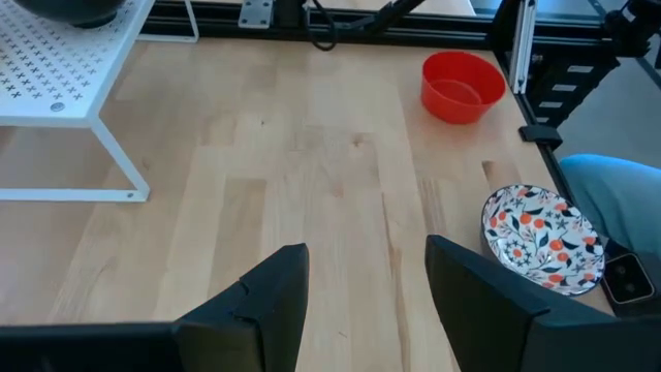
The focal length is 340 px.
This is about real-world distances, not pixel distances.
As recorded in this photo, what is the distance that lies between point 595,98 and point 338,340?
2.21 m

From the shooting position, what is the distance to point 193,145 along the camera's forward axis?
1.409ft

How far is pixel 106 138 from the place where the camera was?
29.7cm

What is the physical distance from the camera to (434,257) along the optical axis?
0.10 m

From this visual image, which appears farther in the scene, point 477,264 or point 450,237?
point 450,237

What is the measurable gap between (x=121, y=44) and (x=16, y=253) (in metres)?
0.24

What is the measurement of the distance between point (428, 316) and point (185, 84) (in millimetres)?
450

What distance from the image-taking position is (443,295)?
0.301 feet

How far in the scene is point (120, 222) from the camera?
363 mm

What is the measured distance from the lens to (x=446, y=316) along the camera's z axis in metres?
0.09

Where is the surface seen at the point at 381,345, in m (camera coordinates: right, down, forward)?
(0.045, 0.146, 0.313)

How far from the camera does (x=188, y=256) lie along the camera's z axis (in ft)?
1.14

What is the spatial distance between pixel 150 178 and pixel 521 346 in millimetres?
422

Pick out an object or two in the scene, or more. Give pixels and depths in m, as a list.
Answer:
- patterned bowl (542, 233): 0.368 m
- red bowl (462, 85): 0.522 m

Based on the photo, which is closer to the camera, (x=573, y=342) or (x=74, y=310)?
(x=573, y=342)

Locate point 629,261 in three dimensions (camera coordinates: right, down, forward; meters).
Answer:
(0.296, 0.072, 0.330)

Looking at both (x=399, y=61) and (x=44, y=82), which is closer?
(x=44, y=82)

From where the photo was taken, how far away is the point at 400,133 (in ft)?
1.52
